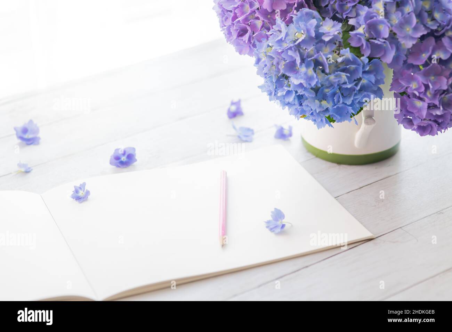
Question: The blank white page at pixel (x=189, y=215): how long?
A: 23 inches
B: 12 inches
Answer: B: 12 inches

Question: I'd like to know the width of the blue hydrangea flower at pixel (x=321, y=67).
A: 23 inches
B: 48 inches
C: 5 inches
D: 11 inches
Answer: C: 5 inches

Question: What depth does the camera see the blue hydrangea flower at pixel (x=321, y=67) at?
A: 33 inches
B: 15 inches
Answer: A: 33 inches

